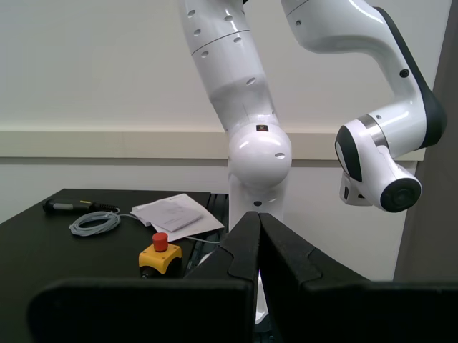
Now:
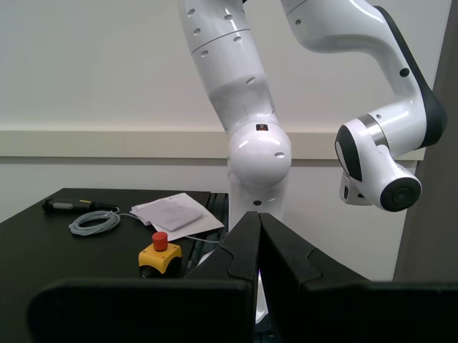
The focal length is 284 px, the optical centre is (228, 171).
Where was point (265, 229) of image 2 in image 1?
on the gripper
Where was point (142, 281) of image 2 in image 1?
on the gripper
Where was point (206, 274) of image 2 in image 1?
on the gripper
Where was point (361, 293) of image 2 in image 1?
on the gripper
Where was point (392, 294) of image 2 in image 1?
on the gripper
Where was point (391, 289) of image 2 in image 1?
on the gripper
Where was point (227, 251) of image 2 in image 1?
on the gripper
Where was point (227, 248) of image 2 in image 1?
on the gripper
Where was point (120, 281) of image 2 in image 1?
on the gripper
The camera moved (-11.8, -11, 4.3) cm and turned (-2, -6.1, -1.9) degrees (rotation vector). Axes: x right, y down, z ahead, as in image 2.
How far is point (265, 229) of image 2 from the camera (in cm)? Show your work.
Same point in image 1: it moves with the camera, so can't triangulate
Depth ≈ 8.6 cm
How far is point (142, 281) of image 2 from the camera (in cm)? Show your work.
Same point in image 1: it moves with the camera, so can't triangulate
Depth ≈ 3.8 cm
